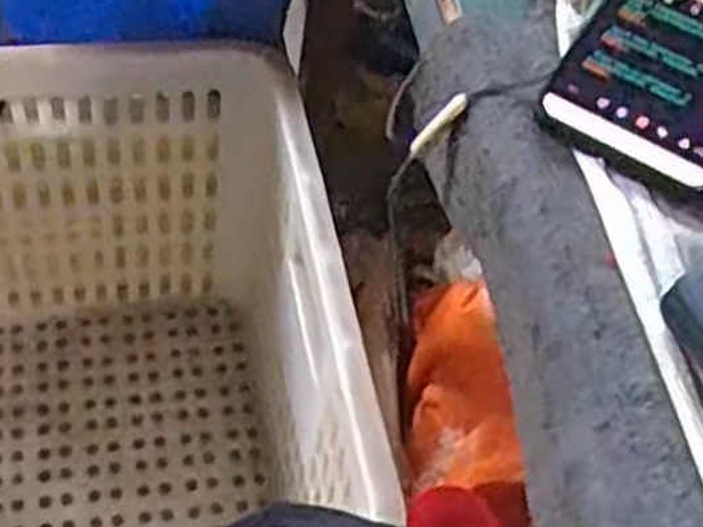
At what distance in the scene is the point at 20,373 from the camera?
1003 millimetres

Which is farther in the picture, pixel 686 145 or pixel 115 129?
pixel 115 129

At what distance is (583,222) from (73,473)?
68.4cm

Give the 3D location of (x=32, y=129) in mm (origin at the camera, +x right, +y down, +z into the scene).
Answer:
(-268, -112, 852)

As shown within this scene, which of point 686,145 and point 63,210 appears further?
point 63,210

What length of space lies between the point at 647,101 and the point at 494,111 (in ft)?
0.20

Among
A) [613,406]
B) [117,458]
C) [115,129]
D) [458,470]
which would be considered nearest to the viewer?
[613,406]

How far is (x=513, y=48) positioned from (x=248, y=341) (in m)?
0.65

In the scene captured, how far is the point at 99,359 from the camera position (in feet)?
3.38

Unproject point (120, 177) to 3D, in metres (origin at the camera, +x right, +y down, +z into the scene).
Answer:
(-0.208, -0.077, 0.920)

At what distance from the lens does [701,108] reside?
42.1cm

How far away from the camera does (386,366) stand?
0.84m

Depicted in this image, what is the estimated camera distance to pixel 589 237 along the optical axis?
1.313 feet

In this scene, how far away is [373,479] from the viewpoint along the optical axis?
0.66 metres

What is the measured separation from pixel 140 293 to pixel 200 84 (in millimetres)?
294

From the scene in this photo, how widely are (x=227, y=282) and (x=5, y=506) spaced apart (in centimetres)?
30.0

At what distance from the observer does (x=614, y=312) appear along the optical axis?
1.248ft

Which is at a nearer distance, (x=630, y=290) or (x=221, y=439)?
(x=630, y=290)

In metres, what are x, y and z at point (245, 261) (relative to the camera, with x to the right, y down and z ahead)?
(-0.106, -0.002, 1.036)

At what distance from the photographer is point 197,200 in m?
0.96

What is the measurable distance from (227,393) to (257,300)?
0.10 meters

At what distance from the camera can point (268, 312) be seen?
1050 millimetres

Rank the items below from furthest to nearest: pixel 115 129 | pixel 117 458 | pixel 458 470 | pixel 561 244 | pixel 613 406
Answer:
1. pixel 117 458
2. pixel 115 129
3. pixel 458 470
4. pixel 561 244
5. pixel 613 406
